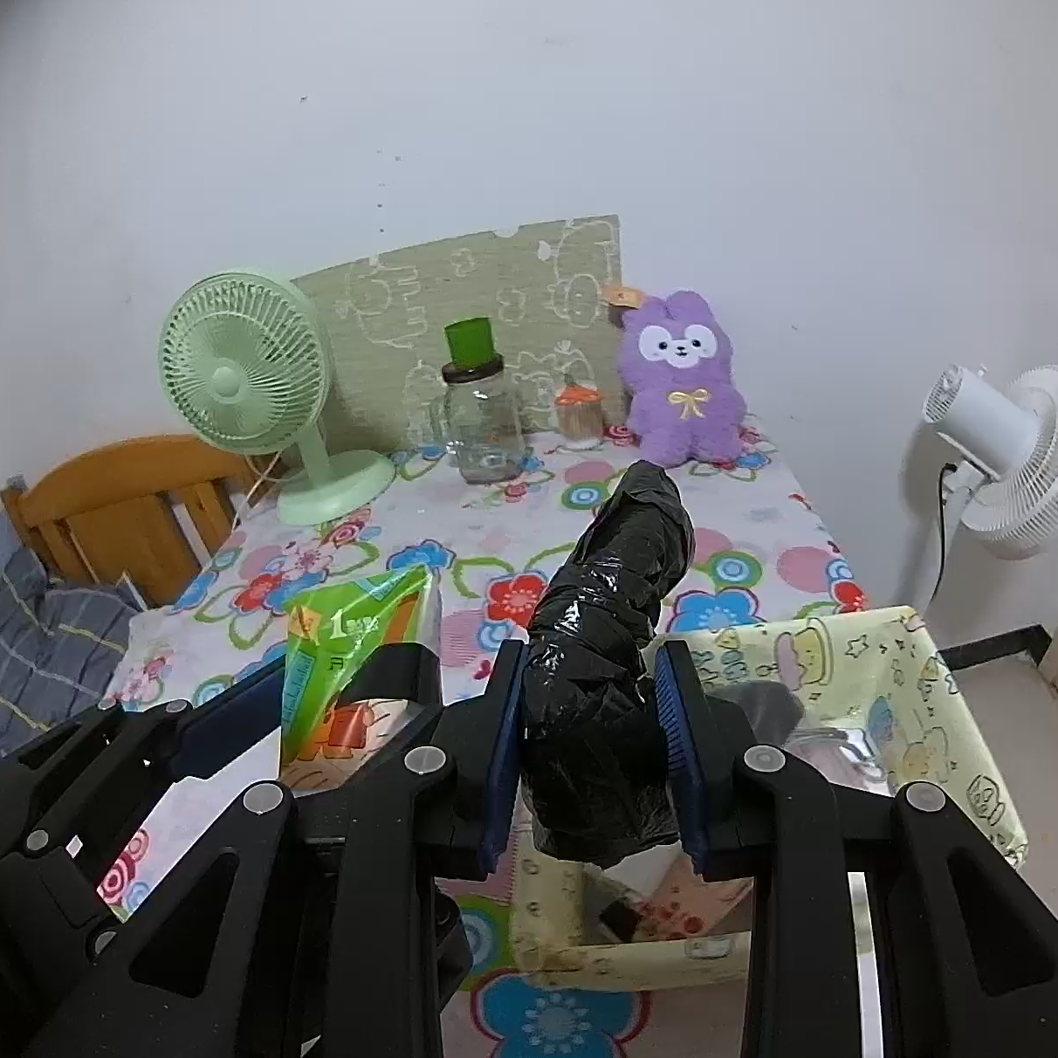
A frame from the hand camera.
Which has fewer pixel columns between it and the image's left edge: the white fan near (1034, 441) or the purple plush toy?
the purple plush toy
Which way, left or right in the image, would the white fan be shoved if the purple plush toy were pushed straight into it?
right
